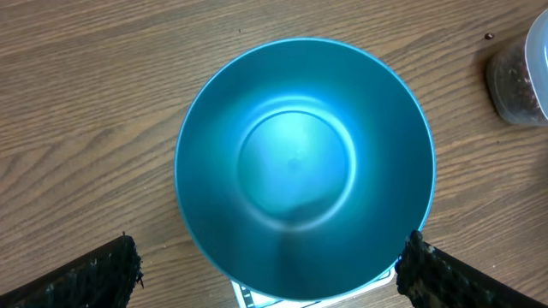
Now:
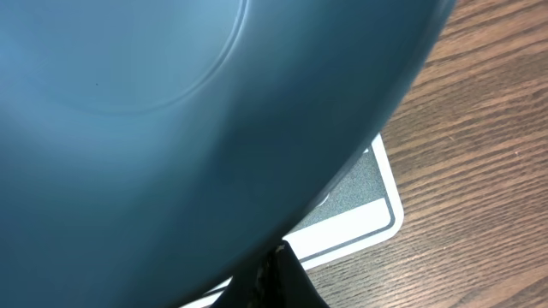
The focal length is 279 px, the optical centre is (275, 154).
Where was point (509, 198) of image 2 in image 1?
hidden
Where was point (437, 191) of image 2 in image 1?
hidden
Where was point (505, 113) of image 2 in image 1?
[438, 224]
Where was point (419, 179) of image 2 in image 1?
hidden
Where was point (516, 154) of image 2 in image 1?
[443, 244]
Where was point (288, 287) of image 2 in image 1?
on the gripper
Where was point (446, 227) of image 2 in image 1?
hidden
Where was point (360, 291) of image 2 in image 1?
out of view
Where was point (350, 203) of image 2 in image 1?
hidden
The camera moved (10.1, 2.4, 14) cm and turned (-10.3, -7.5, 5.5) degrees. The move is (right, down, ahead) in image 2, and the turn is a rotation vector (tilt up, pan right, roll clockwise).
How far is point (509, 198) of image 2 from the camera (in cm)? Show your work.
In image 1: hidden, so can't triangulate
Estimated depth ≈ 14.2 cm
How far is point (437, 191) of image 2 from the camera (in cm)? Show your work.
In image 1: hidden, so can't triangulate
Estimated depth ≈ 14.2 cm
